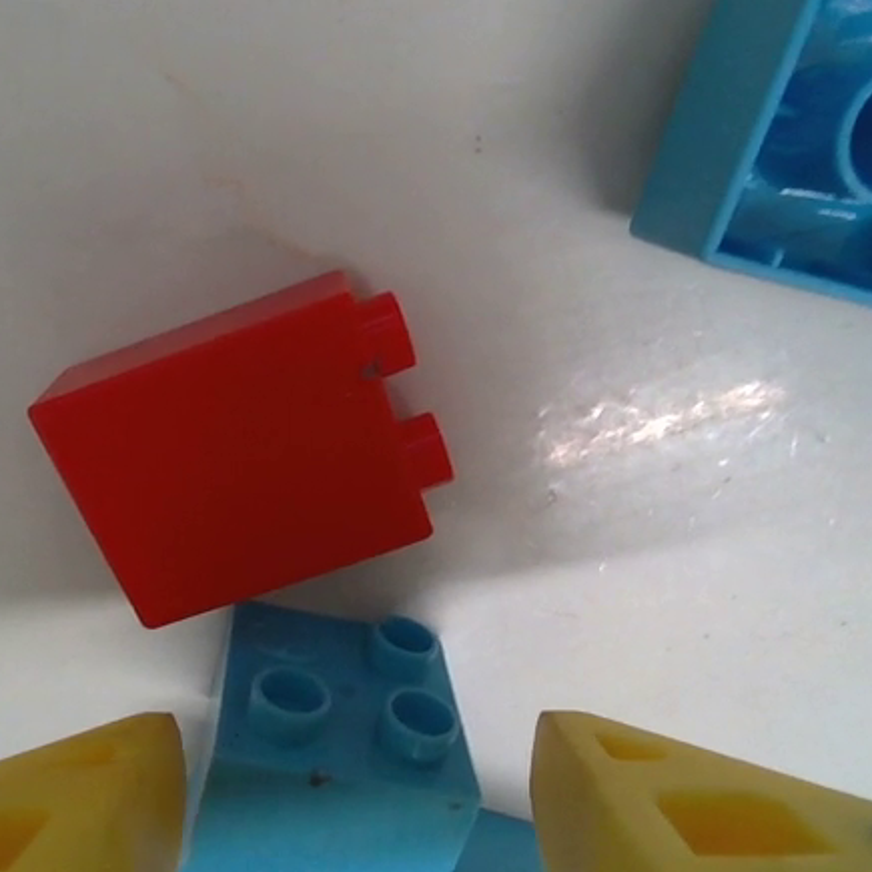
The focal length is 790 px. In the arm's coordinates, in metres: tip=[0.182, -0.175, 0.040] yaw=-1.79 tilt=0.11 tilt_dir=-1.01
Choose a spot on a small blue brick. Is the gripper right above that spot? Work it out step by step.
Small blue brick: at (343, 750)
Where the gripper would land: (357, 753)
Gap right in the picture: about -0.002 m
Gap up in the picture: about 0.003 m
Picture right, in the arm's axes = (cos(yaw), sin(yaw)) = (cos(-1.79), sin(-1.79)) = (-0.217, -0.976)
Picture up, in the arm's axes = (-sin(yaw), cos(yaw)) = (0.976, -0.217)
Move = gap right * picture right + gap up * picture up = -0.002 * (-0.217, -0.976) + 0.003 * (0.976, -0.217) = (0.003, 0.001) m
Target = tip + move = (0.182, -0.175) + (0.003, 0.001) = (0.185, -0.174) m
Distance to move = sqrt(0.003^2 + 0.001^2) = 0.003 m
Lined up (within 0.02 m)? 0.003 < 0.02, so yes
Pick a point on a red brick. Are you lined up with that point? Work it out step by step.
Red brick: at (233, 452)
Where the gripper would land: (357, 753)
Gap right in the picture: about -0.013 m
Gap up in the picture: about 0.035 m
Picture right, in the arm's axes = (cos(yaw), sin(yaw)) = (cos(-1.79), sin(-1.79)) = (-0.217, -0.976)
Picture up, in the arm's axes = (-sin(yaw), cos(yaw)) = (0.976, -0.217)
Move = gap right * picture right + gap up * picture up = -0.013 * (-0.217, -0.976) + 0.035 * (0.976, -0.217) = (0.037, 0.005) m
Target = tip + move = (0.182, -0.175) + (0.037, 0.005) = (0.219, -0.170) m
Distance to move = sqrt(0.037^2 + 0.005^2) = 0.037 m
Lined up (within 0.02 m)? 0.037 >= 0.02, so no
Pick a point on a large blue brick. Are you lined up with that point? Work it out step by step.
Large blue brick: at (844, 143)
Where the gripper would land: (357, 753)
Gap right in the picture: about 0.047 m
Gap up in the picture: about 0.067 m
Picture right, in the arm's axes = (cos(yaw), sin(yaw)) = (cos(-1.79), sin(-1.79)) = (-0.217, -0.976)
Picture up, in the arm's axes = (-sin(yaw), cos(yaw)) = (0.976, -0.217)
Move = gap right * picture right + gap up * picture up = 0.047 * (-0.217, -0.976) + 0.067 * (0.976, -0.217) = (0.055, -0.060) m
Target = tip + move = (0.182, -0.175) + (0.055, -0.060) = (0.237, -0.235) m
Distance to move = sqrt(0.055^2 + (-0.060)^2) = 0.081 m
Lined up (within 0.02 m)? 0.081 >= 0.02, so no
